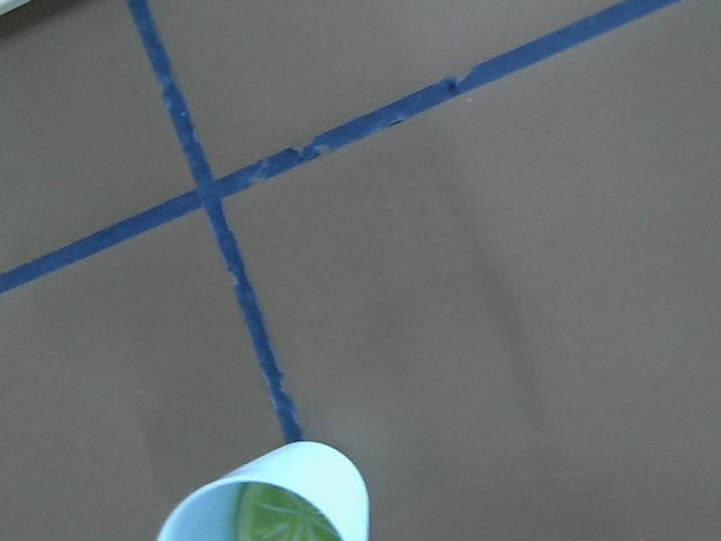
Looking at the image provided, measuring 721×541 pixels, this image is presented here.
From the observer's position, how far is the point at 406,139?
0.29 meters

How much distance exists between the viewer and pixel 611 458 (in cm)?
27.6

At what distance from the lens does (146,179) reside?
0.31 meters

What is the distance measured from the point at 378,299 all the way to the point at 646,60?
0.16 metres

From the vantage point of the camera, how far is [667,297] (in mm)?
272

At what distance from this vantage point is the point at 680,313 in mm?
271

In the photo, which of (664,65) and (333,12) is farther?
(333,12)

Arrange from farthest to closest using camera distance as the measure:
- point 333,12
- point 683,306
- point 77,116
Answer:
1. point 77,116
2. point 333,12
3. point 683,306

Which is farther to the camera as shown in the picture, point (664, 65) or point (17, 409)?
point (17, 409)

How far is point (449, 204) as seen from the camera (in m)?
0.28

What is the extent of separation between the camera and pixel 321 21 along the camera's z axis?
29.3 centimetres

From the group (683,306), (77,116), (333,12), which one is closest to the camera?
(683,306)

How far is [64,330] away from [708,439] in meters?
0.31

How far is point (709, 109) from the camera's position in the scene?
0.880ft

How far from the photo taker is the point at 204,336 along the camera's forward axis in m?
0.30

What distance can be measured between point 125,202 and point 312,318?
114mm

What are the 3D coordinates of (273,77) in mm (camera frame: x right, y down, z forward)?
(-42, -94, 297)

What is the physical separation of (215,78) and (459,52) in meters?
0.12

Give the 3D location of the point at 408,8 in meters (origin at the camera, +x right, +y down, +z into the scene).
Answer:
(0.023, -0.123, 0.287)

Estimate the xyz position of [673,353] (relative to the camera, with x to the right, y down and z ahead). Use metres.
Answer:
(0.137, 0.036, 0.272)

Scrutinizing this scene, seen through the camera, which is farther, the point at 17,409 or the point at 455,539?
the point at 17,409

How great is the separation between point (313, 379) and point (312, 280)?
4.8 centimetres

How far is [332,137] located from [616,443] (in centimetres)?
19.0
